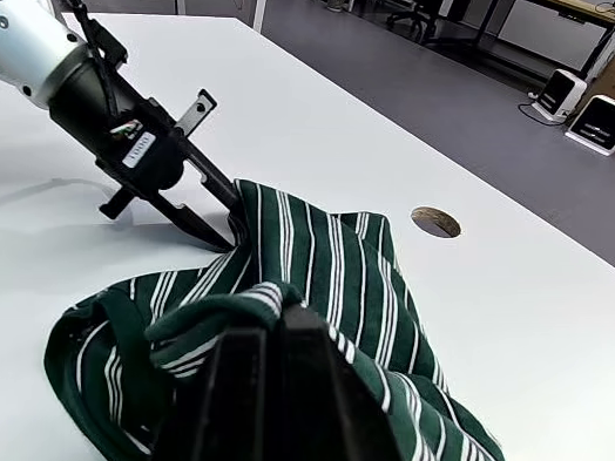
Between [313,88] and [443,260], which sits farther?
[313,88]

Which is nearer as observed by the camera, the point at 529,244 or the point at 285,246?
the point at 285,246

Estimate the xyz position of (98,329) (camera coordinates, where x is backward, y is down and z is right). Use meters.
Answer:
(-0.199, 0.058, -0.124)

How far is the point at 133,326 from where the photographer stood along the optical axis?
20.0 cm

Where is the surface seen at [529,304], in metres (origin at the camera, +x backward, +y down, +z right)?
(-0.313, 0.064, 0.191)

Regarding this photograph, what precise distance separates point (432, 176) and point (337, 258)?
0.236m

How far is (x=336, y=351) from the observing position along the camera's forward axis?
0.234 ft

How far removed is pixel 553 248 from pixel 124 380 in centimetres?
41.0

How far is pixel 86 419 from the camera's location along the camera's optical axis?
0.551 feet

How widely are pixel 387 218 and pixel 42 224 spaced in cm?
30.1

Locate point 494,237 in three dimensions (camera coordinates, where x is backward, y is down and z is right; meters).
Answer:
(-0.375, 0.008, 0.189)

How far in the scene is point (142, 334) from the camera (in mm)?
198

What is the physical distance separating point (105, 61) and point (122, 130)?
4.0 centimetres

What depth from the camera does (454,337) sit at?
0.270 m

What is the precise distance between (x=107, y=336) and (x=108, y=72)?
6.28 inches

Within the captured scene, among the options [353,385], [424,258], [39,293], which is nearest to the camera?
[353,385]

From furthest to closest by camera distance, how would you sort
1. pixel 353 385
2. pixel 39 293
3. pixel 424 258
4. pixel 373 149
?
pixel 373 149 > pixel 424 258 > pixel 39 293 > pixel 353 385

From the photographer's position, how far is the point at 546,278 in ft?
1.128

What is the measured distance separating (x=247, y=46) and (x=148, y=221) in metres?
0.479

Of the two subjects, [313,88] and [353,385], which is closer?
[353,385]

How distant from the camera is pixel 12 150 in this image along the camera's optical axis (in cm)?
32.0

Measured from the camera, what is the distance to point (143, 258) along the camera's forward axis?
256 mm

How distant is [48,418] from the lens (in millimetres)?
167
